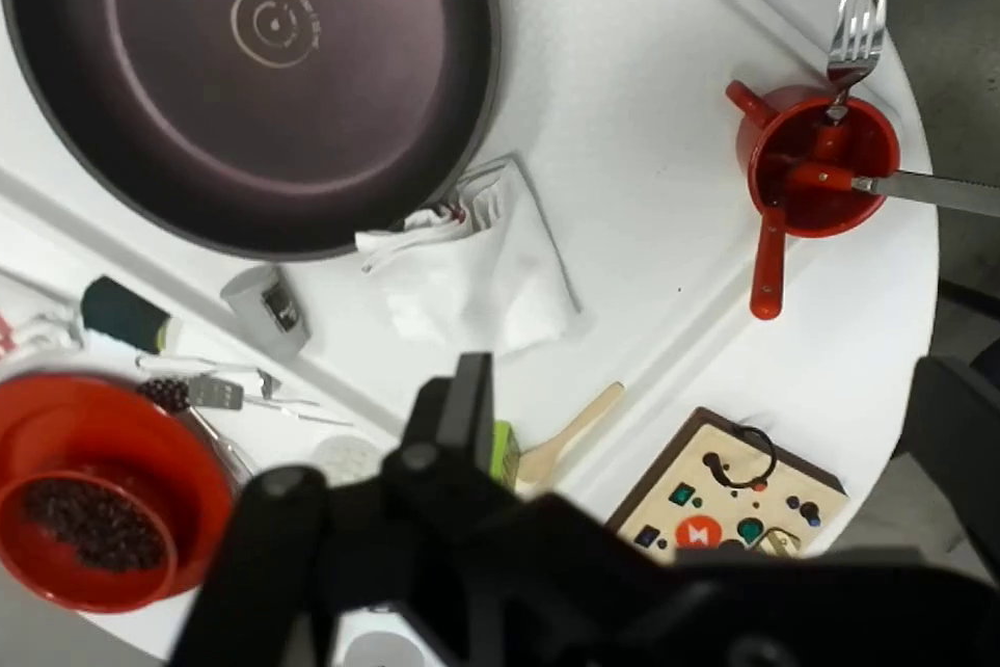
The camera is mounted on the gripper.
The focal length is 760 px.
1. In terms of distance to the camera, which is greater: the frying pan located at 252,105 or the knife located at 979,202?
the frying pan
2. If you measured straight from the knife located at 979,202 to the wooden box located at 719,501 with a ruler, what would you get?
32.7 centimetres
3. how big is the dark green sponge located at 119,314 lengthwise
7.3 centimetres
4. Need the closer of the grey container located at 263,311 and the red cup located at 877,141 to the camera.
the red cup
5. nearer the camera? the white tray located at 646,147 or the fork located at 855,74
the fork
